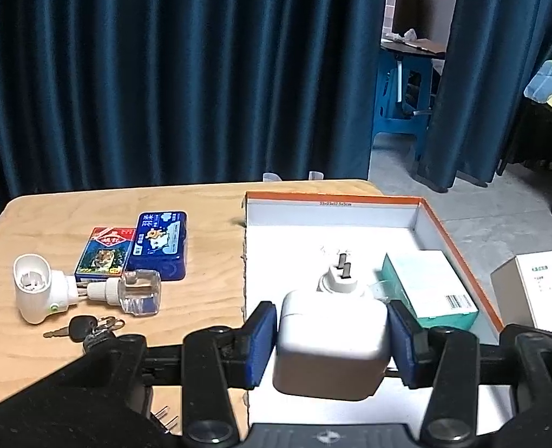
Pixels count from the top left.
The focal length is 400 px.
### Out of the spot at (545, 151) and the spot at (294, 33), which one is the farther away?
the spot at (545, 151)

### Depth estimate for the spot at (130, 163), please. Answer in metres.
about 1.111 m

### Given the spot at (215, 322) and the spot at (172, 32), return the one closer to the camera.
the spot at (215, 322)

### Could you estimate how far the spot at (32, 39) is from the camera, in metres?
about 0.826 m

### Distance, the spot at (172, 32) to the spot at (130, 163), in metres?
about 0.388 m

